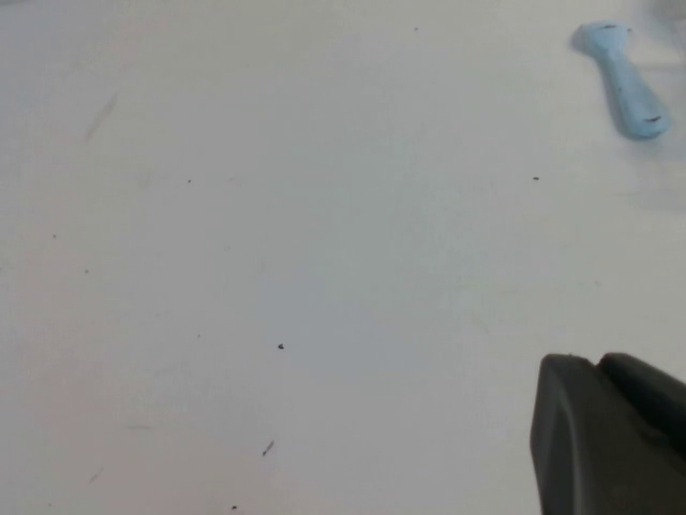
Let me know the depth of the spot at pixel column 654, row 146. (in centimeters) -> 38.0 cm
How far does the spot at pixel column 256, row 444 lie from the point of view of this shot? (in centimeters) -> 28.6 cm
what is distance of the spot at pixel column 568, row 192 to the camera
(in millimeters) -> 367 mm
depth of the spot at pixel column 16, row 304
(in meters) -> 0.376 m
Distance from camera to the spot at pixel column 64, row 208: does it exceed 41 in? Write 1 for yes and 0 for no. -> 0
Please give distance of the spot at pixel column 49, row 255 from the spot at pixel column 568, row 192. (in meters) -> 0.310 m
